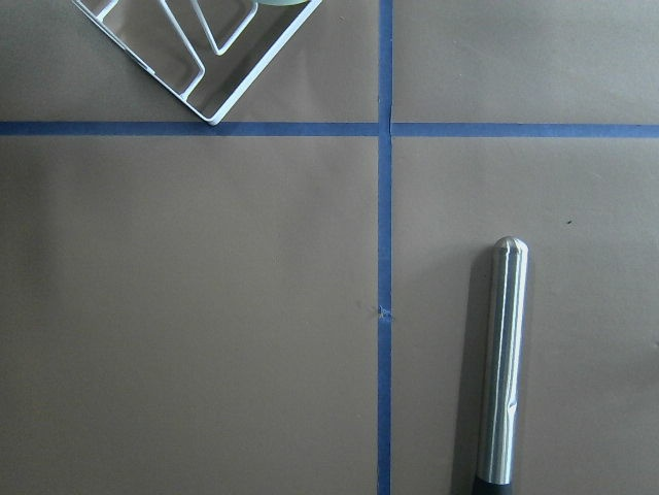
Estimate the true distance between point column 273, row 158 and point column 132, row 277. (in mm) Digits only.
132
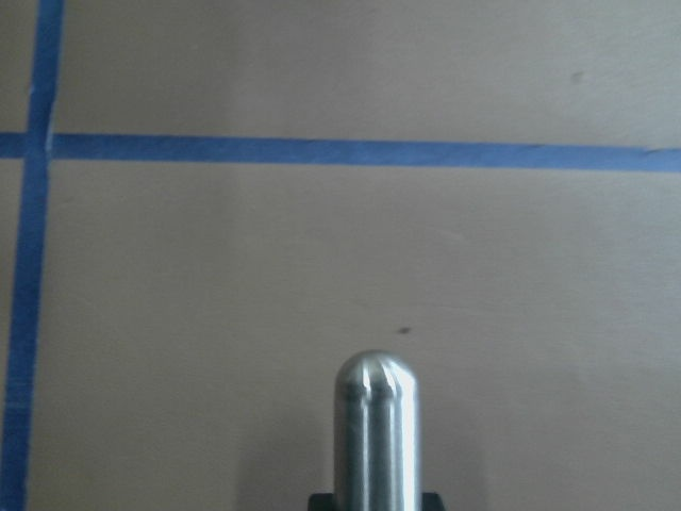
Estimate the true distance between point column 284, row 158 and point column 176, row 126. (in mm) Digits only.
42
